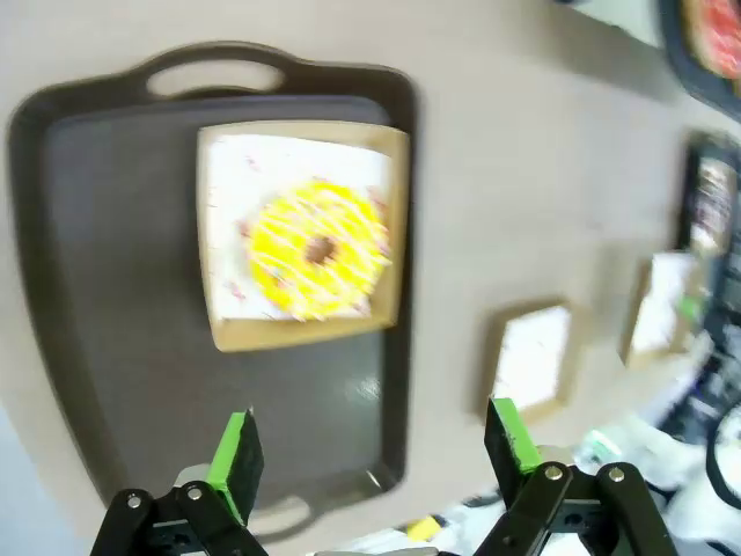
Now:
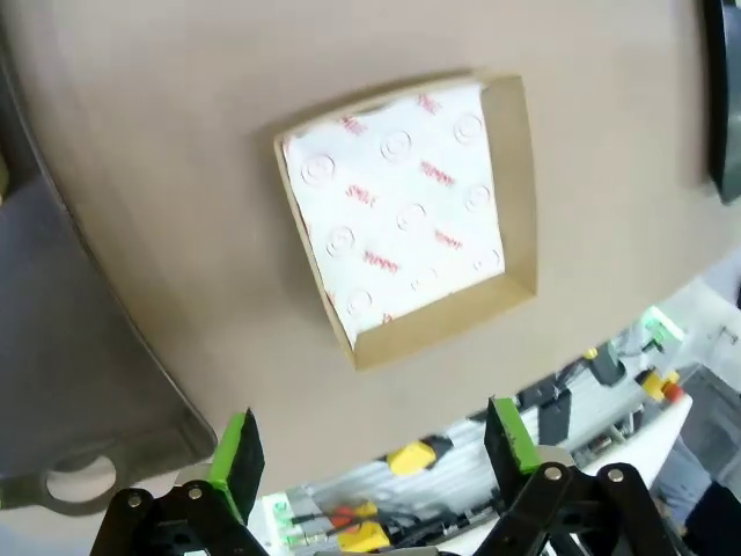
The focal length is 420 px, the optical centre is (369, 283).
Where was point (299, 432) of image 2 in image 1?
[427, 482]
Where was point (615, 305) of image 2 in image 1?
[589, 420]
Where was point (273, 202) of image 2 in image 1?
[476, 347]
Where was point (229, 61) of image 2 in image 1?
[484, 274]
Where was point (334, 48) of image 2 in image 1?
[521, 277]
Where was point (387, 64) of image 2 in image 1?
[536, 288]
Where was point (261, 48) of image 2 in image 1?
[497, 271]
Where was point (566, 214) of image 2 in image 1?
[579, 366]
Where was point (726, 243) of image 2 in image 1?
[655, 386]
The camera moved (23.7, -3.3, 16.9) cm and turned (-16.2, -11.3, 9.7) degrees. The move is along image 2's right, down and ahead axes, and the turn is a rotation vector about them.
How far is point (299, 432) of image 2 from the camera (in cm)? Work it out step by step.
Match in image 1: (427, 482)
Lens distortion: too large to triangulate
Depth by eye ~ 29.6 cm
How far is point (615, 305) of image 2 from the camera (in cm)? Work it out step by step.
Match in image 1: (589, 420)
Lens distortion: too large to triangulate
Depth by eye ~ 34.6 cm
